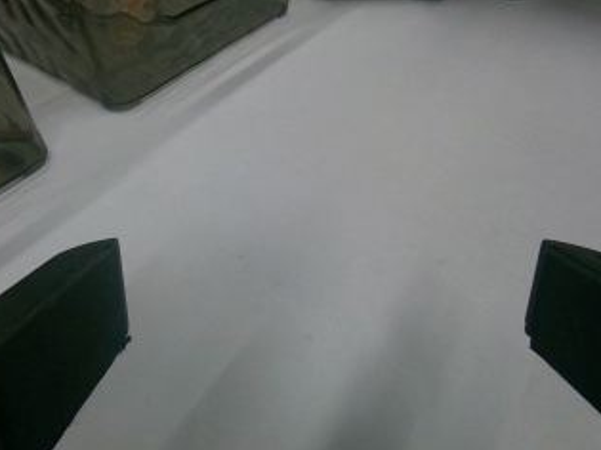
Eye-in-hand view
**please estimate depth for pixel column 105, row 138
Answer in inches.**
7.4

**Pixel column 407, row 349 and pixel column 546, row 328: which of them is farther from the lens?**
pixel column 407, row 349

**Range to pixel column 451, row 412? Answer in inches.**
5.1

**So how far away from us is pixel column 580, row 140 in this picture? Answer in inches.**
8.8

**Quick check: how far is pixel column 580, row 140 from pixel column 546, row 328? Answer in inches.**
7.4

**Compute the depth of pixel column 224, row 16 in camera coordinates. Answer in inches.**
8.9

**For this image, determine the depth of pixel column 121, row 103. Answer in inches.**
7.8

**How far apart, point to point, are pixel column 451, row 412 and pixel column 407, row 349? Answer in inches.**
0.9

